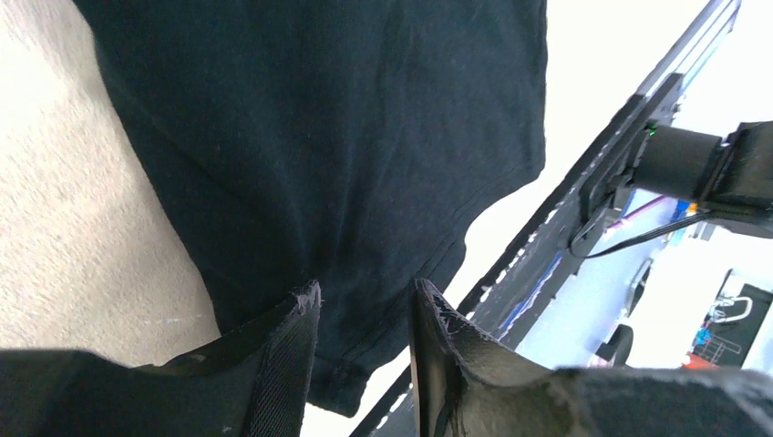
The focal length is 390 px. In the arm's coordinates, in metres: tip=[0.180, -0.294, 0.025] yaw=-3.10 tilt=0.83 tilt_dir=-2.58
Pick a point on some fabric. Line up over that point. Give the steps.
Fabric: pixel (331, 120)
Spot straight below the gripper: (343, 269)
Offset right in the picture ~ -0.003 m
Offset up in the picture ~ 0.061 m
Picture right, in the arm's axes = (cos(yaw), sin(yaw)) = (cos(-3.10), sin(-3.10)) = (-0.999, -0.042)
Picture up, in the arm's axes = (-sin(yaw), cos(yaw)) = (0.042, -0.999)
Move = offset right * picture right + offset up * picture up = -0.003 * (-0.999, -0.042) + 0.061 * (0.042, -0.999) = (0.006, -0.061) m
New position = tip + move = (0.180, -0.294) + (0.006, -0.061) = (0.186, -0.355) m
Length of the move = sqrt(0.006**2 + (-0.061)**2) = 0.061 m
Lined up before moving (within 0.02 m)? 0.061 >= 0.02, so no
